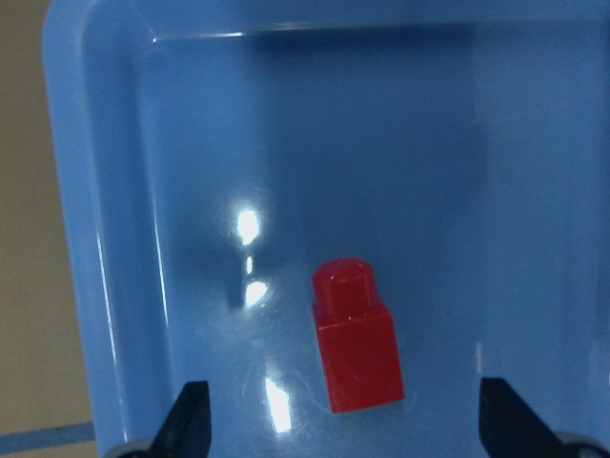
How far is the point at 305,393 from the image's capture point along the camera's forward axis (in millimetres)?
227

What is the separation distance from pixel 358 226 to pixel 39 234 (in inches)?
5.73

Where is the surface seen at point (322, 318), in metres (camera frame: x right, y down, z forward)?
(0.004, 0.040, 0.197)

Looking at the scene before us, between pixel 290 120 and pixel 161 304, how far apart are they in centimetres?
10.6

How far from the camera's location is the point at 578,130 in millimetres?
203

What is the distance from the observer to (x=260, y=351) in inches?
8.73

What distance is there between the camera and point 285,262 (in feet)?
0.70

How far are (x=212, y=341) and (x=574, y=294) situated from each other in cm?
18.0

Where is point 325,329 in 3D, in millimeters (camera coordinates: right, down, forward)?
(5, 43, 188)

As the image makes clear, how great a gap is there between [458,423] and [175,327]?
0.499 feet

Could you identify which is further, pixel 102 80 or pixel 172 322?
pixel 172 322

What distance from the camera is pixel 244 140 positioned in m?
0.20

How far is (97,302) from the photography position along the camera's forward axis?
189 millimetres

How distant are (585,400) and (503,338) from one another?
0.201 feet

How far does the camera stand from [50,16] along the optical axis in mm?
168

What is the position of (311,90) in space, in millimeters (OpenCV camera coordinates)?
(-1, -61, 198)

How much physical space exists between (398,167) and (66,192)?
14.2cm

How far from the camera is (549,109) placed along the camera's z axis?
201mm

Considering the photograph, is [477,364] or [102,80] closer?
[102,80]

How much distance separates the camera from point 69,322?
0.21 m
